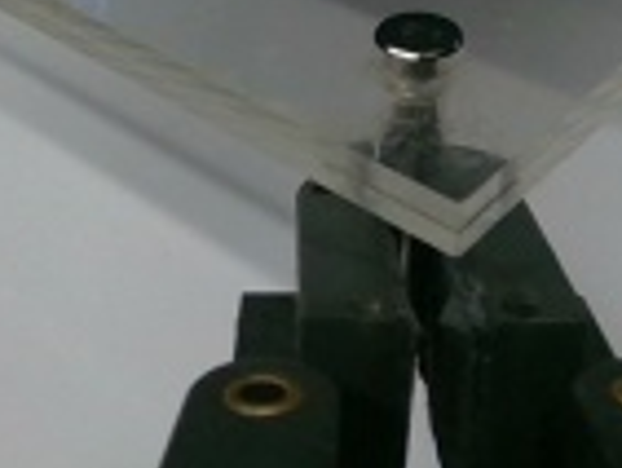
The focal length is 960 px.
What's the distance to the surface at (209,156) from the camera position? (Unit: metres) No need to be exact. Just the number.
0.22
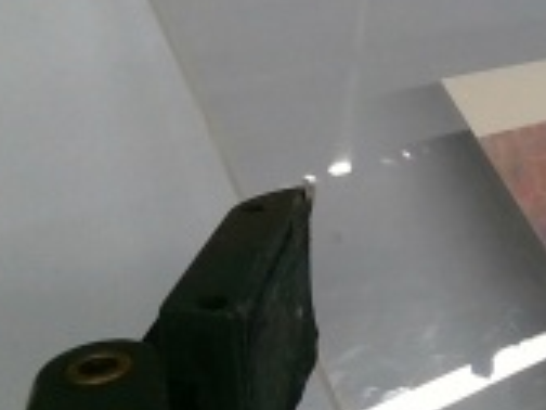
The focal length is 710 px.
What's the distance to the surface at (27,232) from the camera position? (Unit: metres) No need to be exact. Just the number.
0.18
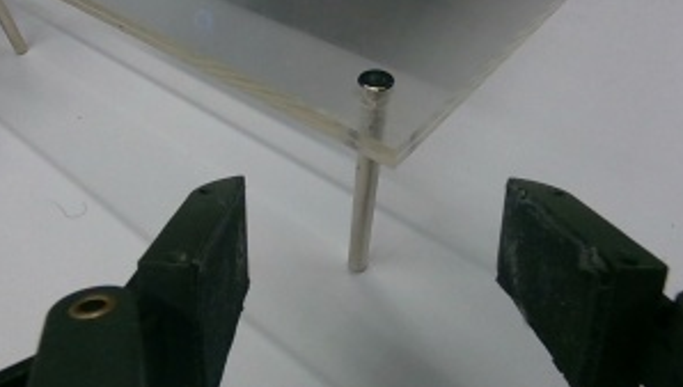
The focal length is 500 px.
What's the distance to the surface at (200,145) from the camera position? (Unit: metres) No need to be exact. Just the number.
0.20
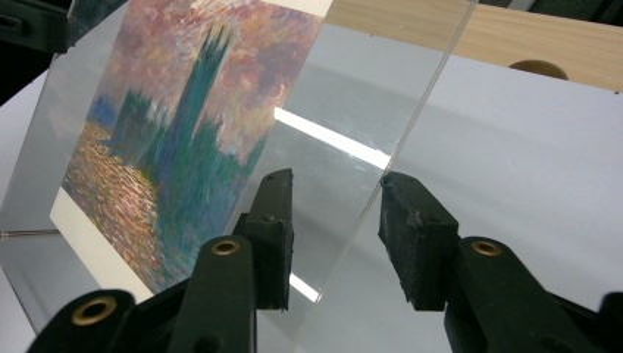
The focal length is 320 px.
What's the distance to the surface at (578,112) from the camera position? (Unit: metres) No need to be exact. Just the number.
0.23
